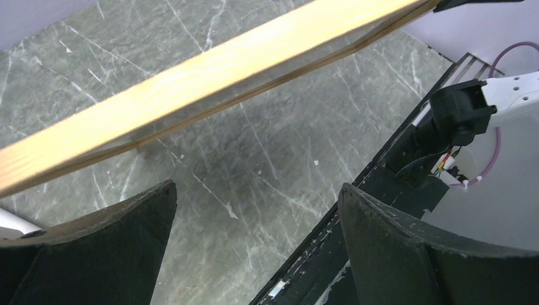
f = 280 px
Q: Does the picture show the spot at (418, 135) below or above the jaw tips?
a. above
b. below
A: a
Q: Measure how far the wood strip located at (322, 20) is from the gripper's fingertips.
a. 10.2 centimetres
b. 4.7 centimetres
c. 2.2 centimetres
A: a
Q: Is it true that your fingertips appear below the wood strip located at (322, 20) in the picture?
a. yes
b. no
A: a
